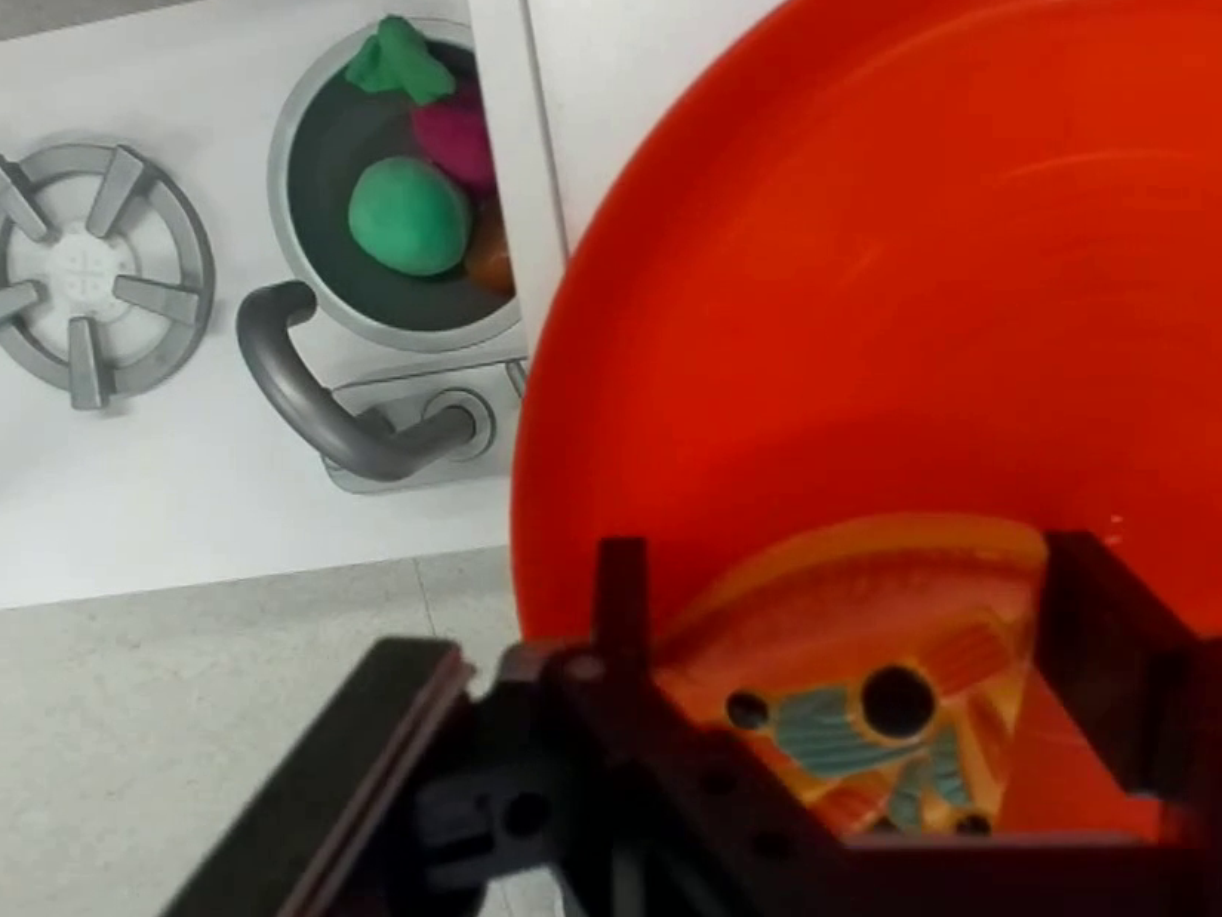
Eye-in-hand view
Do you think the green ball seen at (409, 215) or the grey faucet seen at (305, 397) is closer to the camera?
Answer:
grey faucet
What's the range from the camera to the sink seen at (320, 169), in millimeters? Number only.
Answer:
574
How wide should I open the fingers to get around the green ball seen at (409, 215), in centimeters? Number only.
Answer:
6.6
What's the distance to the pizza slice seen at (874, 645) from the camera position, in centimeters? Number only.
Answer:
16.8
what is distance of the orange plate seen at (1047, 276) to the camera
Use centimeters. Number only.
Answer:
16.6
